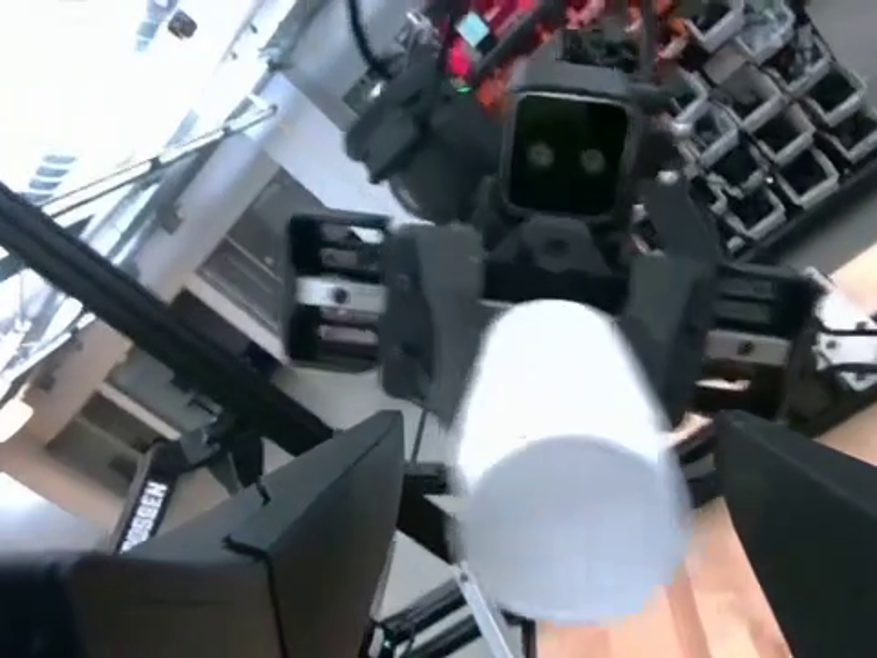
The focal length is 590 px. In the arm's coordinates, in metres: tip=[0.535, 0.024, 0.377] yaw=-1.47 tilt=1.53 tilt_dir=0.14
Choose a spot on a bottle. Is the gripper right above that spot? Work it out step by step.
Bottle: pixel (561, 459)
Going straight down, the gripper lands at: (555, 433)
Error right in the image ≈ 0.007 m
Error up in the image ≈ -0.025 m
Image right, in the arm's axes = (cos(yaw), sin(yaw)) = (cos(-1.47), sin(-1.47)) = (0.101, -0.995)
Image up, in the arm's axes = (-sin(yaw), cos(yaw)) = (0.995, 0.101)
Move = error right * image right + error up * image up = 0.007 * (0.101, -0.995) + (-0.025) * (0.995, 0.101) = (-0.024, -0.009) m
New position = tip + move = (0.535, 0.024) + (-0.024, -0.009) = (0.511, 0.015) m
Length of the move = sqrt((-0.024)^2 + (-0.009)^2) = 0.026 m
Lined up (within 0.02 m)? 0.026 >= 0.02, so no
